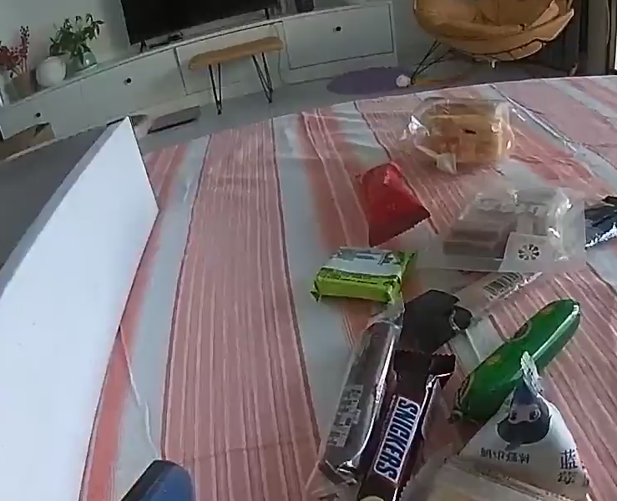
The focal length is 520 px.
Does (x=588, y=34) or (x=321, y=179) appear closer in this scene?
(x=321, y=179)

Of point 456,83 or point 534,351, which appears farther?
point 456,83

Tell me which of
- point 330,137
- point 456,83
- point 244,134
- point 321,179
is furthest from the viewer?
point 456,83

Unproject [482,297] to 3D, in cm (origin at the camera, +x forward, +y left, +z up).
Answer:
(27.4, -9.7, -2.6)

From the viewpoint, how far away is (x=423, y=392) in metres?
0.223

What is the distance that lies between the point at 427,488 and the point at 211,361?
15.6 cm

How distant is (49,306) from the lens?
25.5 cm

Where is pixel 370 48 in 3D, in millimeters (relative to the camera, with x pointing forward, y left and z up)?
(2767, -310, 1158)

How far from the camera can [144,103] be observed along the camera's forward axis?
9.102ft

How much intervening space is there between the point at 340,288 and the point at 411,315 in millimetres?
50

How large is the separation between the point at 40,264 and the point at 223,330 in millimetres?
122

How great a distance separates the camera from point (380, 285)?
29.9 cm

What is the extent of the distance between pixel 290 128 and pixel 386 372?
43.3 cm

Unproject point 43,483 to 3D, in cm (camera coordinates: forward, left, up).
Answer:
(20.1, 13.0, -10.2)

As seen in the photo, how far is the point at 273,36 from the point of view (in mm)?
2686

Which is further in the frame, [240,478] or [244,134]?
[244,134]

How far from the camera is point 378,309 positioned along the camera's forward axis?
11.92 inches

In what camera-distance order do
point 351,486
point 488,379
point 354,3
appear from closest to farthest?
point 351,486
point 488,379
point 354,3

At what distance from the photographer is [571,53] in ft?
7.713

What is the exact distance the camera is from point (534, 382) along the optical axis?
0.598 ft

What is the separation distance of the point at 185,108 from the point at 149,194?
253.5cm

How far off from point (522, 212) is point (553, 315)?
0.096m

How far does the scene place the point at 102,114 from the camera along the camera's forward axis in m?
2.772
